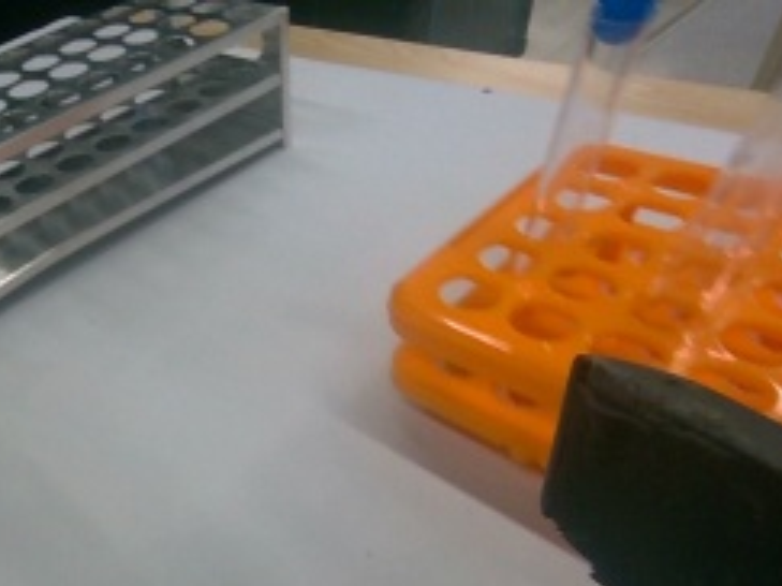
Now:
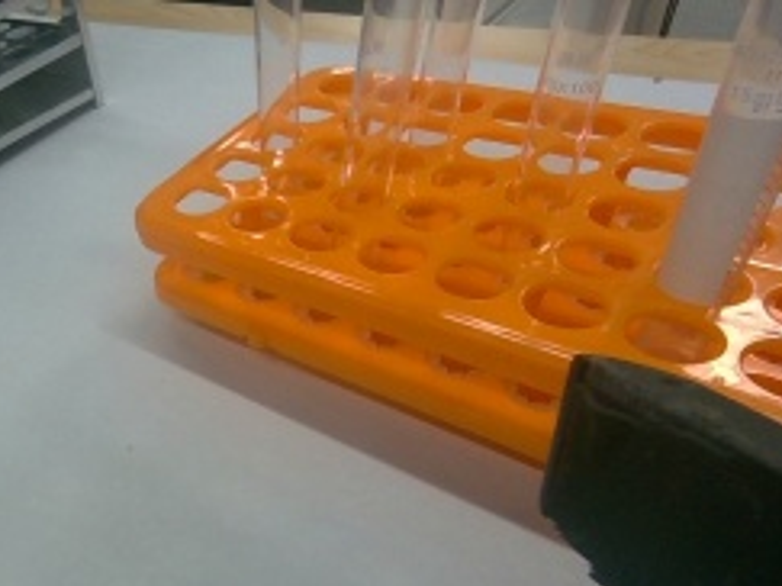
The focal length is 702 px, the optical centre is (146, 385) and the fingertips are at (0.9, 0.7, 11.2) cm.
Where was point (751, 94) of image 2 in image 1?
out of view
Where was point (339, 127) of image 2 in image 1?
[619, 219]
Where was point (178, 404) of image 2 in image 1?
[417, 507]
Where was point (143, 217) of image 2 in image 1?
[399, 299]
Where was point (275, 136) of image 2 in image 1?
[541, 222]
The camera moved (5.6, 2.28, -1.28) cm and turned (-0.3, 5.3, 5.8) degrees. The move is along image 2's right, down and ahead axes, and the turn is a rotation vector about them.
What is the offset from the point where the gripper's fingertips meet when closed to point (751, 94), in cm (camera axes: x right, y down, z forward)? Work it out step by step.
Same point in image 1: out of view, so can't triangulate
Estimated depth ≈ 13.5 cm
Right of the camera = (x − centre x) × depth / focal length = (751 − 146) × 13.5 / 702 = 11.6 cm
Down from the camera = (y − centre y) × depth / focal length = (94 − 385) × 13.5 / 702 = -5.6 cm
Offset = (right, down, depth) − fingertips = (11.6, -5.6, 13.5) − (0.9, 0.7, 11.2) = (10.7, -6.3, 2.3) cm
Between the fingers? no
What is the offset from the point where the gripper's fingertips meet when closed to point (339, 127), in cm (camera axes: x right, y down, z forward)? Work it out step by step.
Same point in image 1: (619, 219)
Lens distortion: small
With the camera's turn undone = (619, 219) rotated by (0.3, -5.3, -5.8) degrees = (513, 183)
Disparity in x = 513 − 339 = 174 px
Pixels from centre = 513 − 146 = 367 px
Depth = (focal length × move right − pixels from centre × move ahead) / disparity = (702 × 5.6 − 367 × (-1.28)) / 174 = (3931.2 − (-469.76)) / 174 = 4400.96 / 174 = 25.3 cm
Right of the camera = (x − centre x) × depth / focal length = (339 − 146) × 25.3 / 702 = 7.0 cm
Down from the camera = (y − centre y) × depth / focal length = (127 − 385) × 25.3 / 702 = -9.3 cm
Offset = (right, down, depth) − fingertips = (7.0, -9.3, 25.3) − (0.9, 0.7, 11.2) = (6.1, -10.0, 14.1) cm
Between the fingers? no
